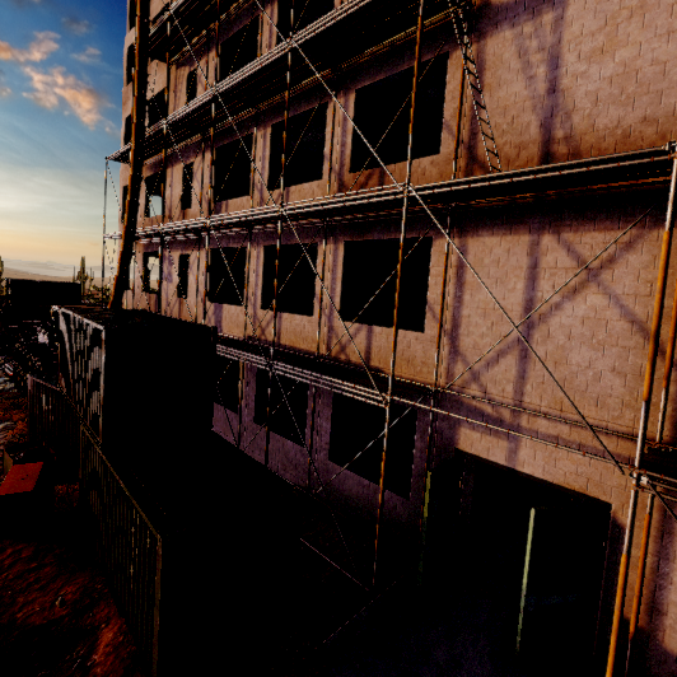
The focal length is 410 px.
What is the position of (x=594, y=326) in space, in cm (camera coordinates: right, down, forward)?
(436, -22, 666)

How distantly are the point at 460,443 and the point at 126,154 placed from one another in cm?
2108

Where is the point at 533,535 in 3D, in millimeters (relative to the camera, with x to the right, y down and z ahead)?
(3175, 3166, 6520)

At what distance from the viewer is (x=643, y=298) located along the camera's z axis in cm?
614

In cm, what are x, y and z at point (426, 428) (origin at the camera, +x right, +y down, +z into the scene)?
(204, 203, 926)

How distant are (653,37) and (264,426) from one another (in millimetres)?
13601

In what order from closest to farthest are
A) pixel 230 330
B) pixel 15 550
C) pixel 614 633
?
pixel 614 633 → pixel 15 550 → pixel 230 330

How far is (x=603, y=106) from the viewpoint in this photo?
6.44m

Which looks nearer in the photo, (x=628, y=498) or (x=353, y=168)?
(x=628, y=498)

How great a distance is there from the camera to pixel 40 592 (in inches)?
338

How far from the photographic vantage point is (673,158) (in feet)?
14.7

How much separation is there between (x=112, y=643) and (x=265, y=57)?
13.1 m

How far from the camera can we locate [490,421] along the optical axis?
810 centimetres

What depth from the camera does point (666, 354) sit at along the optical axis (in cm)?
596

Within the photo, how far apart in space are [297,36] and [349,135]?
2.51m

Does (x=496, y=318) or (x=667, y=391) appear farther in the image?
(x=496, y=318)

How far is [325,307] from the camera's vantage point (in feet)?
38.6

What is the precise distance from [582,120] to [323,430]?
31.1ft

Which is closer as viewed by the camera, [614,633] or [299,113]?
[614,633]

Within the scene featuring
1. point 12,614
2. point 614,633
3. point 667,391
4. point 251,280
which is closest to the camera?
point 614,633

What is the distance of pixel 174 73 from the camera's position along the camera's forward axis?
63.2ft

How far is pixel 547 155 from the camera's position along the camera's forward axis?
7.12m

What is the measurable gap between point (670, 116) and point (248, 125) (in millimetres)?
12787
